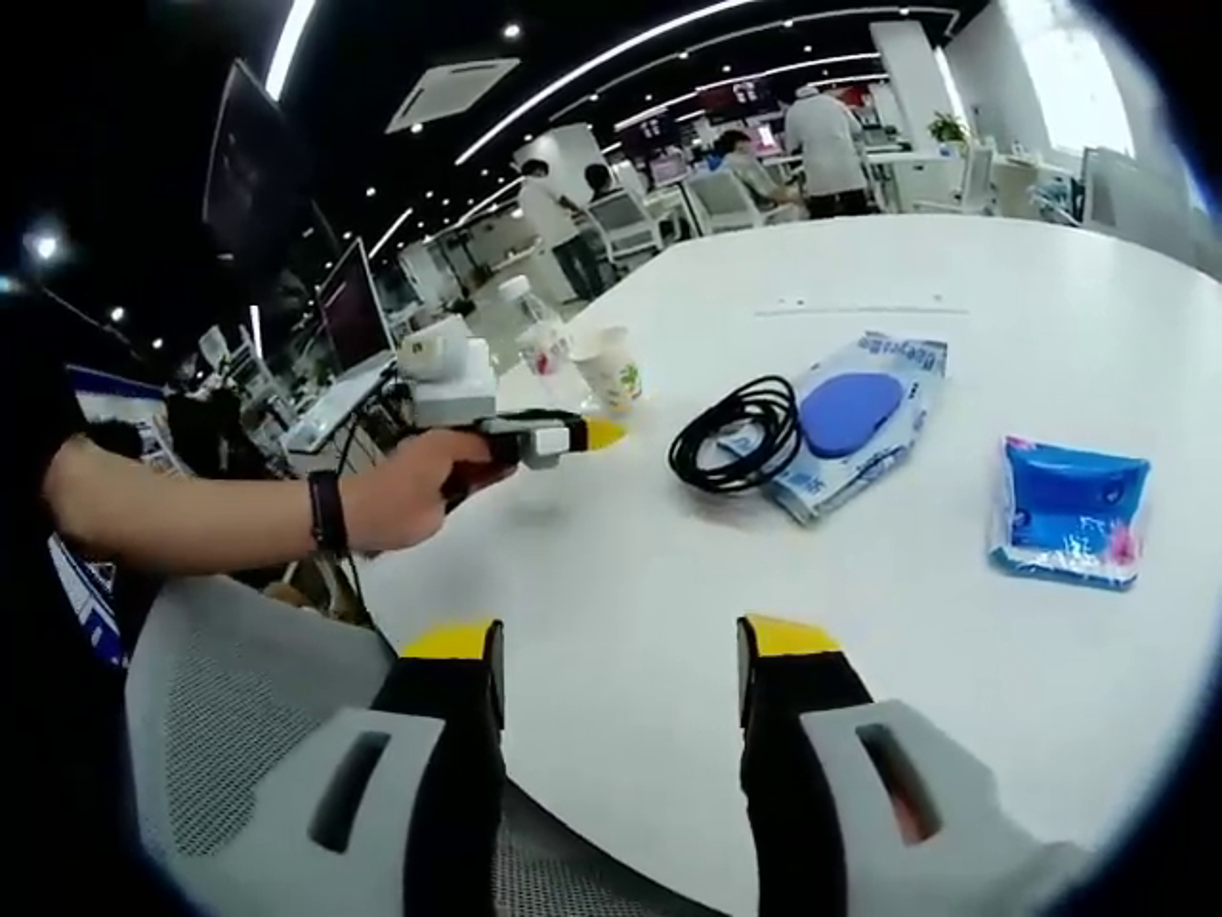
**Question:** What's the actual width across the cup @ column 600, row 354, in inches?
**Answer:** That'd be about 2.1 in.

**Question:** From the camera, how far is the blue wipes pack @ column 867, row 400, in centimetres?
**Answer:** It's 27.9 cm away.

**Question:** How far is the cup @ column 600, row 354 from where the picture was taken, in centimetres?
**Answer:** It's roughly 38.2 cm from the lens.

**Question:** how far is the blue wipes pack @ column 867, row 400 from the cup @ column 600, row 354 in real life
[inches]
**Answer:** Roughly 9.7 in in a straight line.

